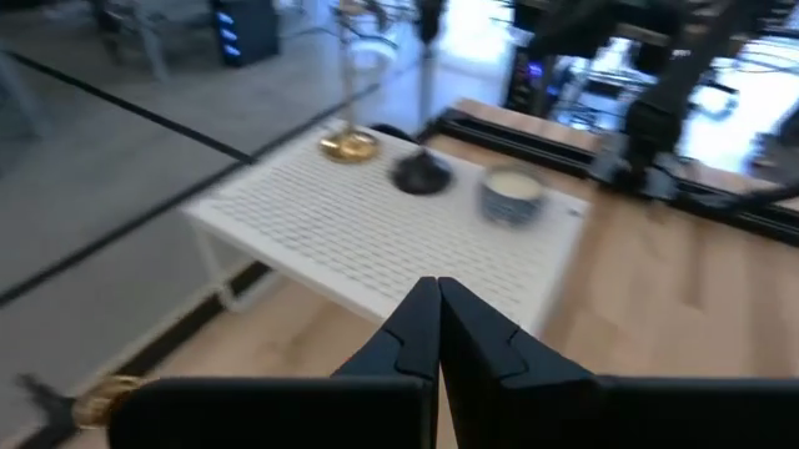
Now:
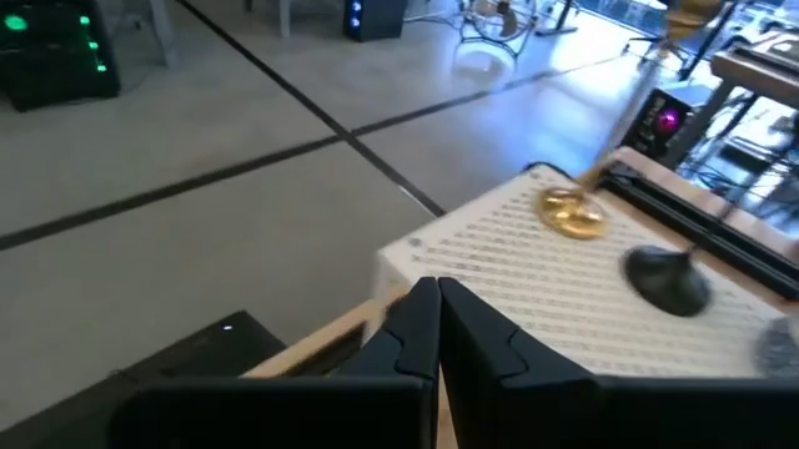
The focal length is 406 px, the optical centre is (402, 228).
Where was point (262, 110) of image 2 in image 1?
[155, 155]
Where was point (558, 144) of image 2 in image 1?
hidden
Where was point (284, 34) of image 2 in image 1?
[160, 77]
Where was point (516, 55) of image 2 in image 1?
[397, 46]
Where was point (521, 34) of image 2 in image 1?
[397, 26]
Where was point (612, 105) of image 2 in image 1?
[497, 71]
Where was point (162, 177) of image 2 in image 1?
[61, 247]
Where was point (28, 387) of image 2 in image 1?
out of view
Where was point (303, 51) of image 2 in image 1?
[186, 89]
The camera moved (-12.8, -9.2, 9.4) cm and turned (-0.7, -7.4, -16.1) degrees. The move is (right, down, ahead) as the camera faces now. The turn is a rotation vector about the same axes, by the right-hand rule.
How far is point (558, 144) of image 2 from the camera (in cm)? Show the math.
Match in image 1: hidden, so can't triangulate
Depth ≈ 270.6 cm
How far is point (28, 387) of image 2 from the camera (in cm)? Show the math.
Match in image 1: out of view, so can't triangulate
Depth ≈ 108.6 cm
